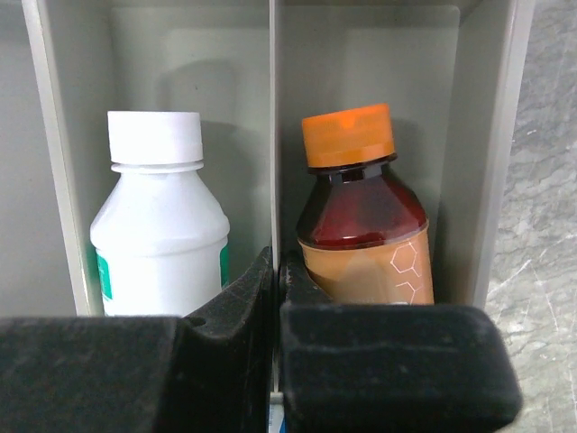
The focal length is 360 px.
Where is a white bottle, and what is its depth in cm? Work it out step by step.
Pixel: (159, 232)
Edge pixels: (98, 213), (223, 213)
Apparent size = 223 - 98 = 125 px
True size ~ 4.0 cm
Distance = focal length * true size / apparent size = 360 * 4.0 / 125 = 11.5 cm
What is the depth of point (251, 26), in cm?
13.5
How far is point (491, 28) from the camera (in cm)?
11.8
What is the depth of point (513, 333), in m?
0.299
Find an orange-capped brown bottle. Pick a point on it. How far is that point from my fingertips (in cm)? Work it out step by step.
Where the fingertips would meet: at (287, 254), depth ~ 14.9 cm
Orange-capped brown bottle: at (363, 225), depth ~ 11.7 cm
Ahead = object depth - fingertip depth = 11.7 - 14.9 = -3.2 cm
Right of the fingertips ~ 2.6 cm
Down from the fingertips ~ -1.3 cm
Total distance = sqrt(ahead**2 + right**2 + down**2) = sqrt((-3.2)**2 + 2.6**2 + (-1.3)**2) = 4.3 cm
